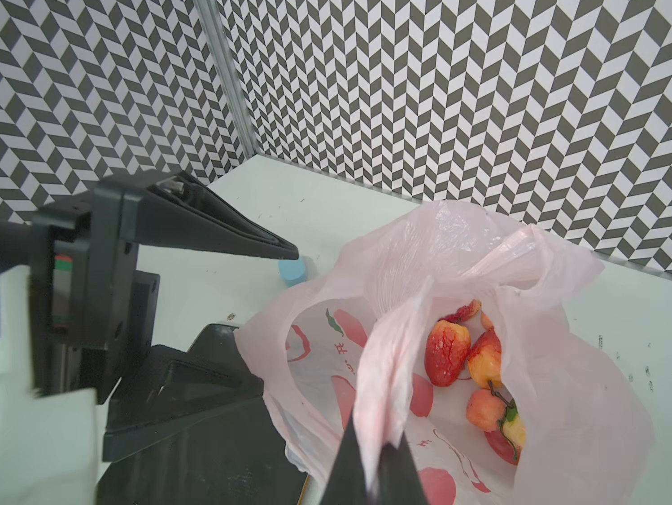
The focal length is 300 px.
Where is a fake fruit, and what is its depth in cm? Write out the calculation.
Position in the image: (457, 361)
Opposite edges: (435, 385), (455, 323)
Size in the image = sqrt((455 - 435)^2 + (385 - 323)^2) = 65 px
Physical size: about 7.2 cm
Depth = focal length * physical size / size in the image = 300 * 7.2 / 65 = 33.2 cm
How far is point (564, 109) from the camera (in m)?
0.409
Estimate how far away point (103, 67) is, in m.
0.523
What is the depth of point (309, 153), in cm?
71.6
